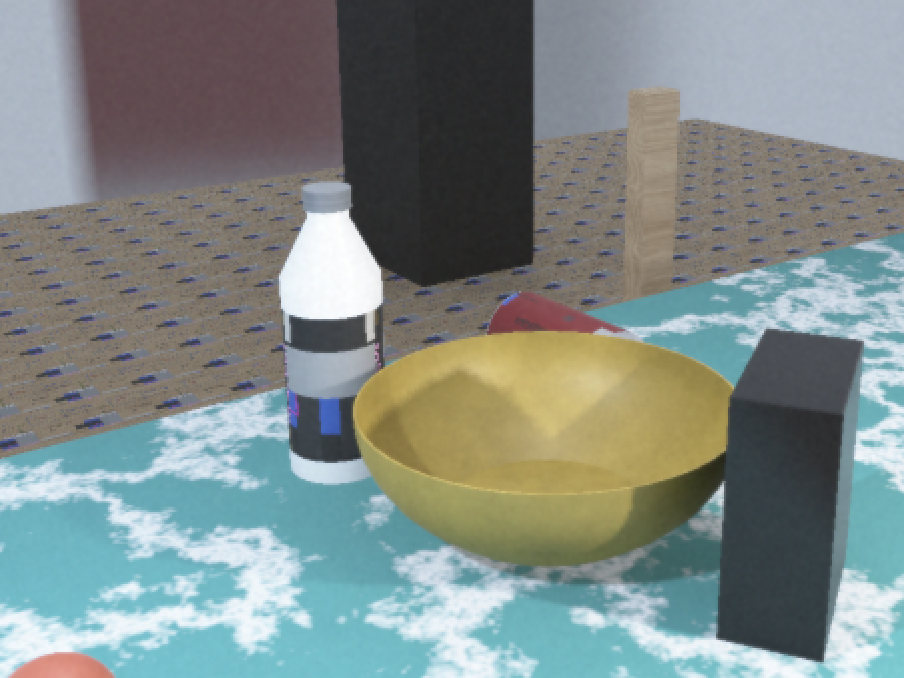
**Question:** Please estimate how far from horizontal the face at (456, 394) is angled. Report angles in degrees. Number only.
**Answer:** 59

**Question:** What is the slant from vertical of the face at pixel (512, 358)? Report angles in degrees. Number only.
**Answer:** 15

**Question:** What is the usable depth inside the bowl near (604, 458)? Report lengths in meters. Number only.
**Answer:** 0.071

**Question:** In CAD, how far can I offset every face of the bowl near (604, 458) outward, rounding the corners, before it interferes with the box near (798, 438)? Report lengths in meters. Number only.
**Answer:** 0.007

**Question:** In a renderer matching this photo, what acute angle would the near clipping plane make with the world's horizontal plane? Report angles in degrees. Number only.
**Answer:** 69

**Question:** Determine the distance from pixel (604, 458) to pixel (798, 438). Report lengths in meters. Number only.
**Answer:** 0.233

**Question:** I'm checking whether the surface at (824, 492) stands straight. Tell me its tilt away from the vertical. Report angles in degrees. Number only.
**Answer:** 1

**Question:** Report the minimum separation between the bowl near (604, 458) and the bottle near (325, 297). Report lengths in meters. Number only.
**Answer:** 0.009

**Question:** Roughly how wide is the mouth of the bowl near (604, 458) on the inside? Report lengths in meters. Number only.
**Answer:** 0.225

